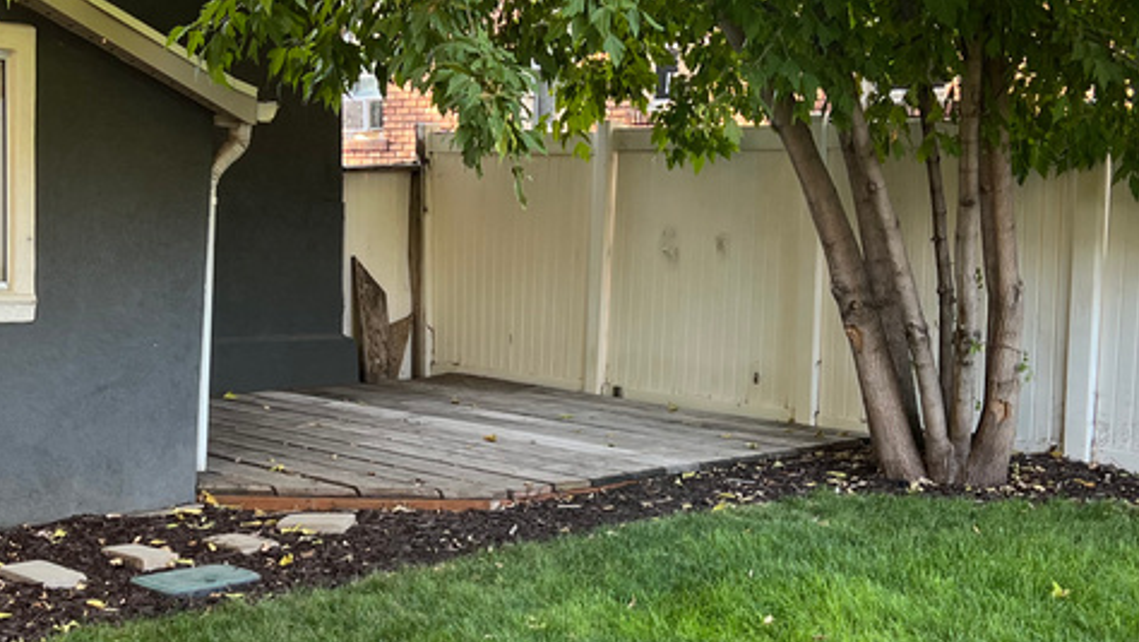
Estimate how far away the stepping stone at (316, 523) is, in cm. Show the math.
Endpoints: (276, 524), (356, 523)
Real size: about 35.8 cm
Size in the image = sqrt((356 - 276)^2 + (524 - 523)^2) = 80 px
Focal length: about 1720 px
Distance from the camera = focal length * real size / size in the image = 1720 * 35.8 / 80 = 769.7 cm
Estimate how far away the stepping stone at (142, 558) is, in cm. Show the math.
Endpoints: (105, 557), (179, 557)
Real size: about 30.5 cm
Size in the image = 179 - 105 = 74 px
Distance from the camera = focal length * real size / size in the image = 1720 * 30.5 / 74 = 708.9 cm
